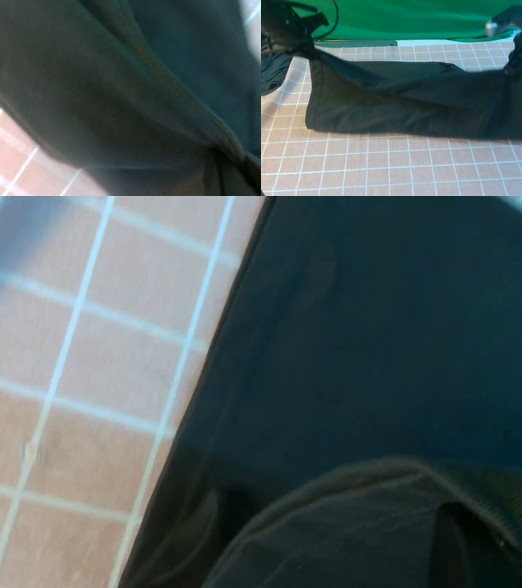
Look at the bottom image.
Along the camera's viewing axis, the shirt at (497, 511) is 99 millimeters out.
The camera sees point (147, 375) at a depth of 258 millimeters.
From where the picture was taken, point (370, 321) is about 295 millimeters away.
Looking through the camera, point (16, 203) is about 243 millimeters away.
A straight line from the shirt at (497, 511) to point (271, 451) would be 185 millimeters long.
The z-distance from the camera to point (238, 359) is 276 millimeters.
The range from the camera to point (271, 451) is 281 millimeters.
